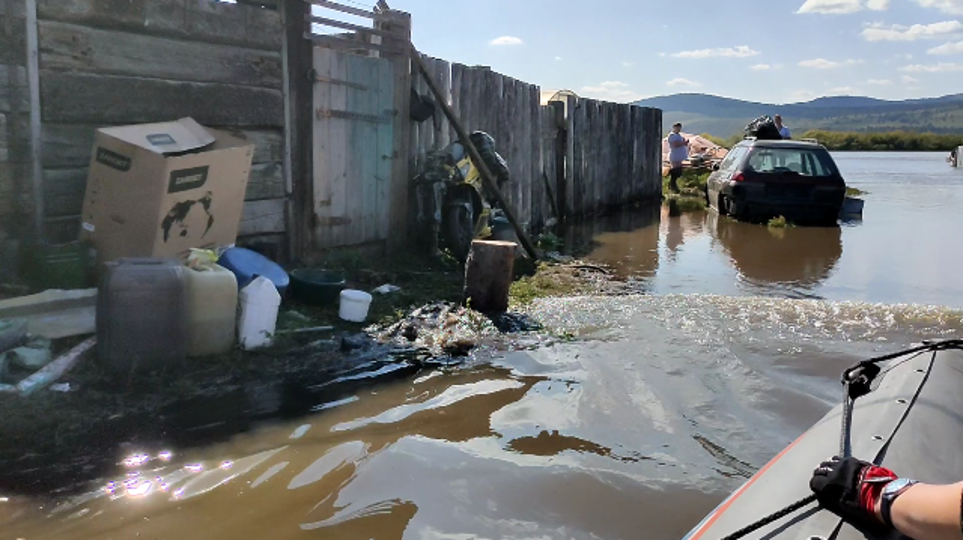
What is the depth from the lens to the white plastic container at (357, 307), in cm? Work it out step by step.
Edges: (339, 300), (372, 300)
Real span across the line of sight ≈ 25.6 cm
Span in the image = 372 − 339 = 33 px
Focal length ≈ 840 px
Distance = focal length × real span / span in the image = 840 × 25.6 / 33 = 651.6 cm
